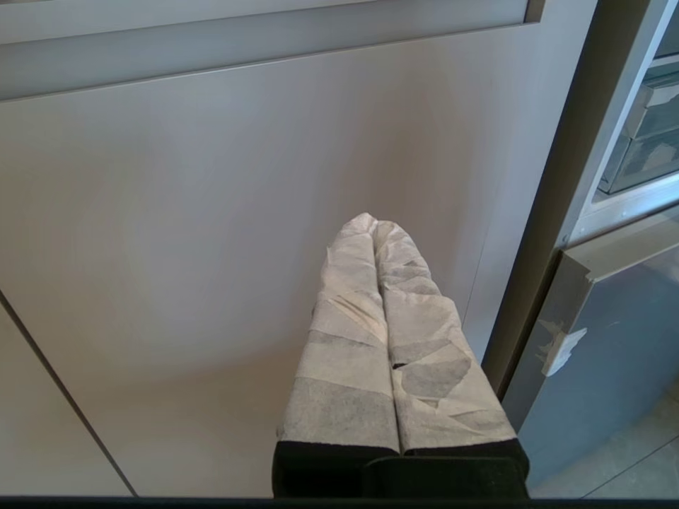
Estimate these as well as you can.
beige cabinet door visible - Yes
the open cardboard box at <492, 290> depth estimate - Open cardboard box not visible
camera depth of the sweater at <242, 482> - No sweater visible
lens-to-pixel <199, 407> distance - 19.6 in
